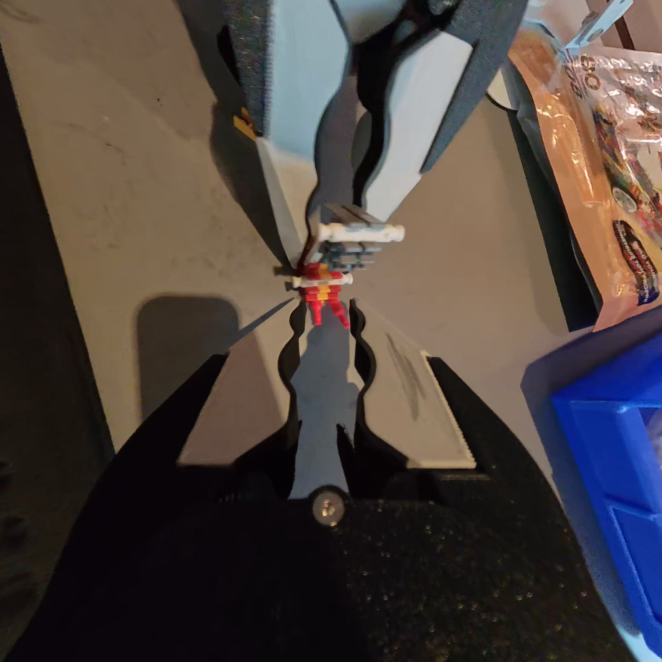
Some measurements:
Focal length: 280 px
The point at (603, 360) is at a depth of 22 cm.
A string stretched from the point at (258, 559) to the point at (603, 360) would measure 29 cm.
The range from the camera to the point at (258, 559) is 5 cm.
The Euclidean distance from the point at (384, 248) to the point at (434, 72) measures 9 cm.
